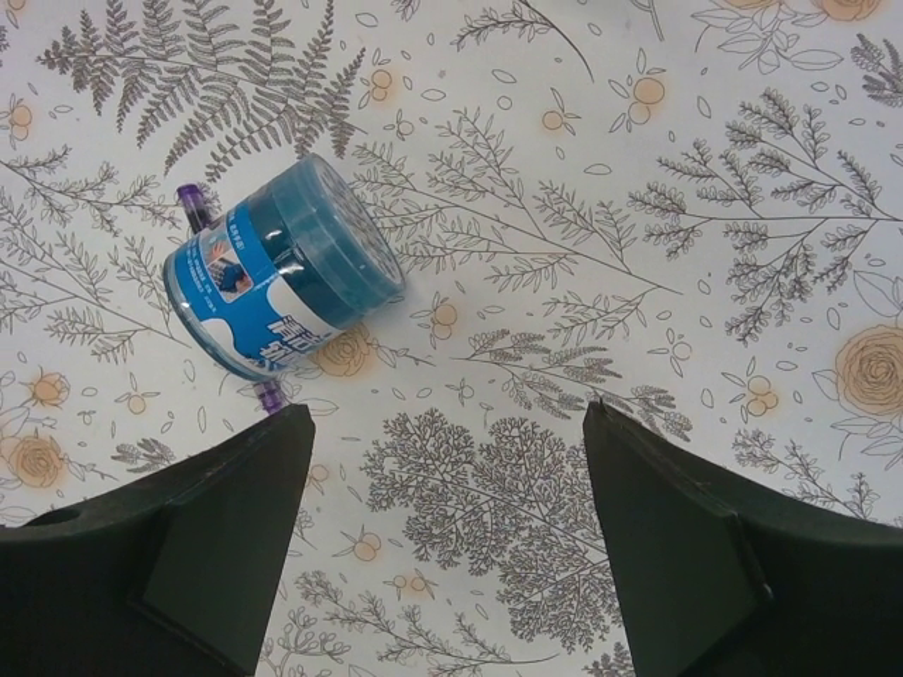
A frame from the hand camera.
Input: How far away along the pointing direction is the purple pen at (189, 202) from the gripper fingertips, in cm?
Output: 13.1 cm
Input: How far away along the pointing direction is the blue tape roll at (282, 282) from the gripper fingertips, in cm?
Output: 6.0 cm
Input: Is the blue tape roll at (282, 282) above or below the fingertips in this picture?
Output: above
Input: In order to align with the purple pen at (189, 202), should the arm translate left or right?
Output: left
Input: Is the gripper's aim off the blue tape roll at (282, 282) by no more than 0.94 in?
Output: no
